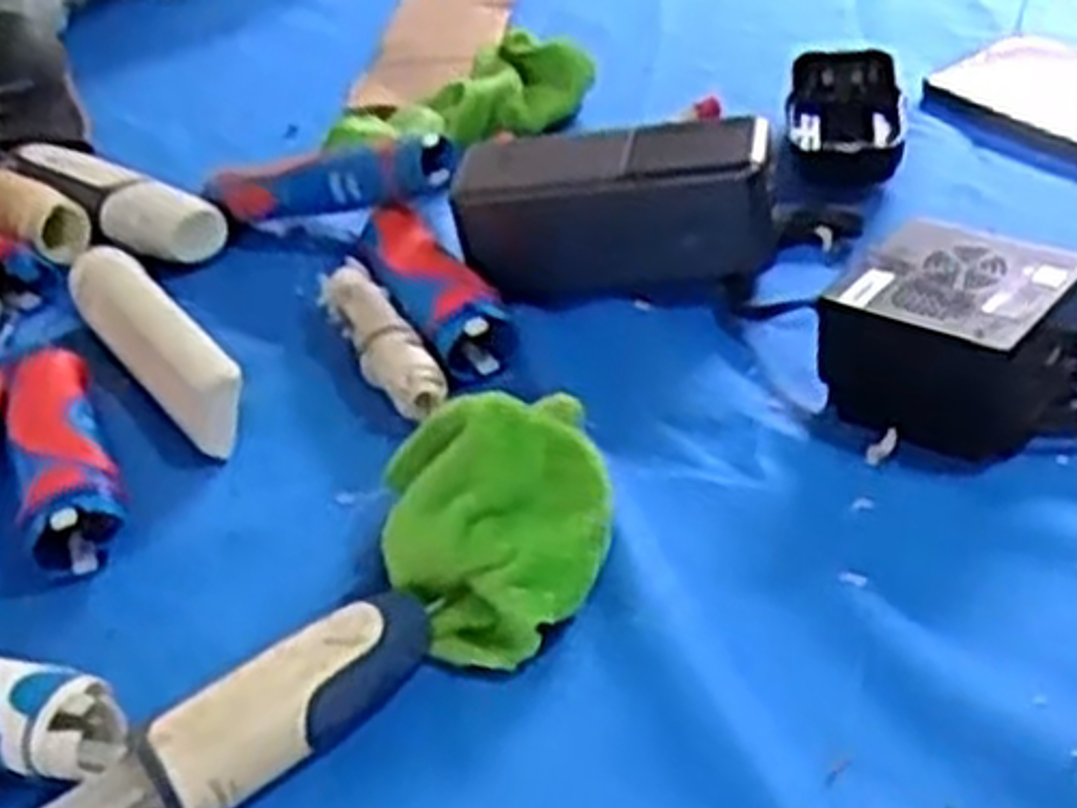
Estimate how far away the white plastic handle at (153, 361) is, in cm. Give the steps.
Edges: (79, 256), (238, 433)
True size ≈ 9.4 cm
Apparent size = √((238 − 79)² + (433 − 256)²) = 238 px
Focal length ≈ 1590 px
Distance = focal length × true size / apparent size = 1590 × 9.4 / 238 = 62.8 cm
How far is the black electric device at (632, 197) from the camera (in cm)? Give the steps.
Edges: (455, 226), (775, 195)
True size ≈ 13.3 cm
Apparent size = √((775 − 455)² + (226 − 195)²) = 321 px
Distance = focal length × true size / apparent size = 1590 × 13.3 / 321 = 65.9 cm
